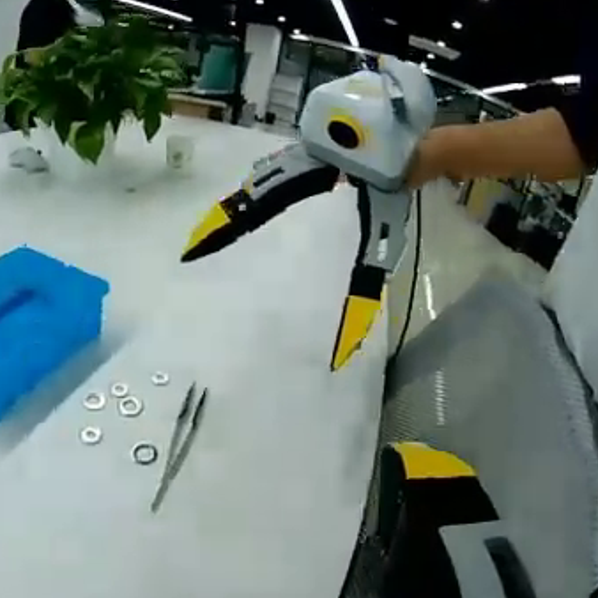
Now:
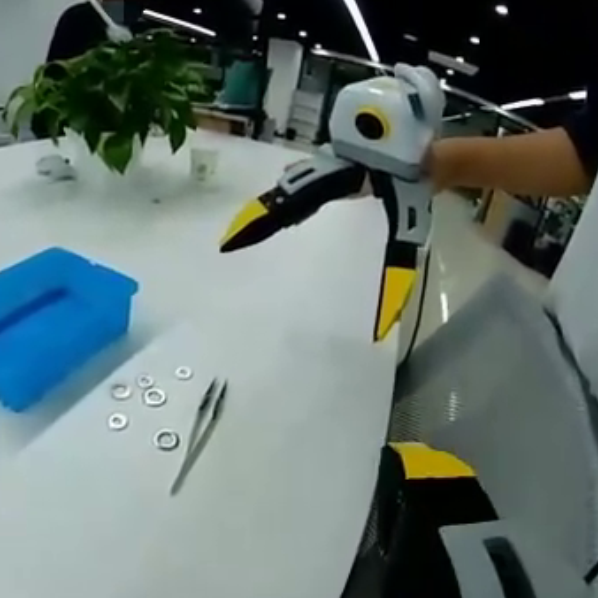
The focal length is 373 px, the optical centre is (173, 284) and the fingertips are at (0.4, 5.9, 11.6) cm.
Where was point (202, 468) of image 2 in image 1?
[183, 482]
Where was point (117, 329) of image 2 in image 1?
[88, 334]
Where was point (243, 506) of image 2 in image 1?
[224, 520]
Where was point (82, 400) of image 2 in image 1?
[54, 412]
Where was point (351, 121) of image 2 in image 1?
[323, 127]
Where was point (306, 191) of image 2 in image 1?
[272, 195]
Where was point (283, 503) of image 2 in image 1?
[266, 515]
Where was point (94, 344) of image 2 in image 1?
[65, 350]
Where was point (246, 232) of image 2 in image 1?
[207, 241]
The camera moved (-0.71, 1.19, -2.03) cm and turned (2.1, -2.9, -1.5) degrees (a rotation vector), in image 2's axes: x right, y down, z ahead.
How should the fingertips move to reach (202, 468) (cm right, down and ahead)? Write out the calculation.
Same point in image 1: (183, 482)
Lens distortion: too large to triangulate
Depth ≈ 24.6 cm
Right of the camera ≈ 2.1 cm
Down from the camera ≈ 13.3 cm
From the fingertips = (right, down, depth) - fingertips = (2.1, 13.3, 24.6) - (0.4, 5.9, 11.6) = (1.7, 7.4, 13.0) cm
Between the fingers? no
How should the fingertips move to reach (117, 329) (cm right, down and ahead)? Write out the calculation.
Same point in image 1: (88, 334)
Lens distortion: small
With the camera's turn undone = (88, 334) rotated by (-2.1, 2.9, 1.5) degrees = (106, 345)
Shift in y = 345 - 329 = 16 px
Pixels from centre = 345 - 284 = 61 px
Depth = (focal length × move down - pixels from centre × move ahead) / shift = (373 × 1.19 - 61 × (-2.03)) / 16 = (443.87 - (-123.83)) / 16 = 567.7 / 16 = 35.5 cm
Right of the camera = (x - centre x) × depth / focal length = (117 - 173) × 35.5 / 373 = -5.3 cm
Down from the camera = (y - centre y) × depth / focal length = (329 - 284) × 35.5 / 373 = 4.3 cm
From the fingertips = (right, down, depth) - fingertips = (-5.3, 4.3, 35.5) - (0.4, 5.9, 11.6) = (-5.7, -1.6, 23.9) cm
Between the fingers? no
